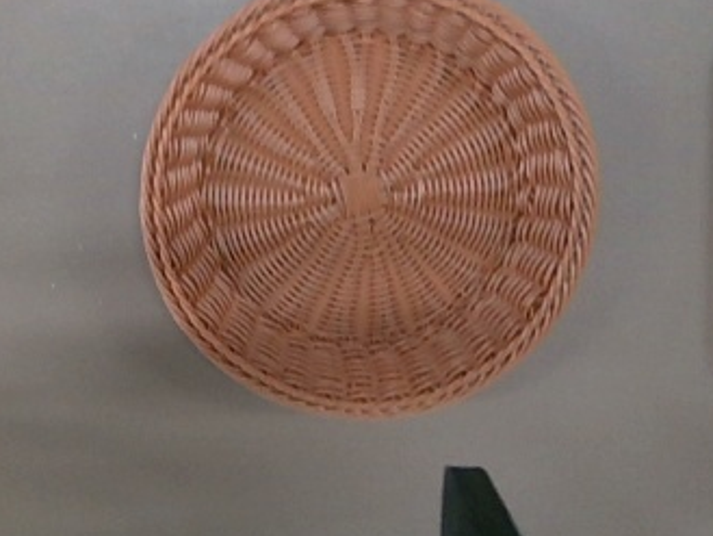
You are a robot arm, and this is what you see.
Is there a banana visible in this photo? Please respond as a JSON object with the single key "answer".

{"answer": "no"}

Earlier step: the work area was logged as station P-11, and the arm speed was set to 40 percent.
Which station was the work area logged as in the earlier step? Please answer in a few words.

Station P-11.

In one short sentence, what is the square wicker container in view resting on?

The wicker container is round, not square, and it rests on a plain grey surface.

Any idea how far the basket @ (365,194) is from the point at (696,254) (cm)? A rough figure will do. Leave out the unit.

24

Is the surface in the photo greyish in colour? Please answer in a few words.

Yes, it is greyish.

